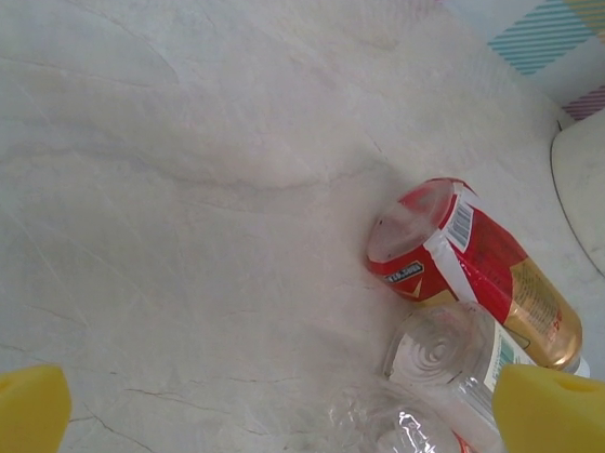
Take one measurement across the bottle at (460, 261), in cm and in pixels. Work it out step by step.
Actual span ≈ 15.3 cm
Edges: (390, 205), (581, 357)
Apparent span = √((581 - 390)² + (357 - 205)²) = 244 px
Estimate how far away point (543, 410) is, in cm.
7.7
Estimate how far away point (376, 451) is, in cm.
18.2
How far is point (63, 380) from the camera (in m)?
0.093
